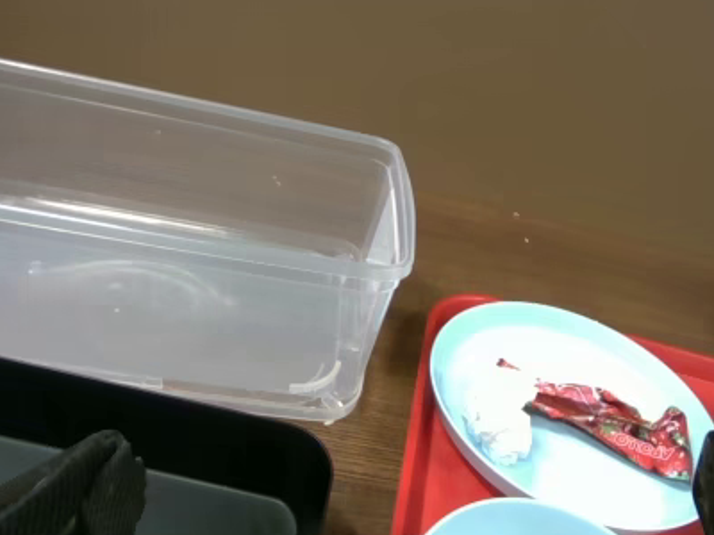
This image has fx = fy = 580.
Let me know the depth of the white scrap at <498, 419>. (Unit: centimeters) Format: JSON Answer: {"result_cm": 31.2}
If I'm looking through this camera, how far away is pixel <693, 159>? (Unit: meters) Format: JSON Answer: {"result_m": 0.568}
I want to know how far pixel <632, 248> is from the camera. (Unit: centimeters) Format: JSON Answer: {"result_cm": 59.9}
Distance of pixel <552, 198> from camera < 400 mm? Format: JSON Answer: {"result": false}
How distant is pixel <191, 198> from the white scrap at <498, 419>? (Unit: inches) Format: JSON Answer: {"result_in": 11.1}
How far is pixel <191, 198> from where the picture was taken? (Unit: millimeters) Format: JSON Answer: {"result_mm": 454}
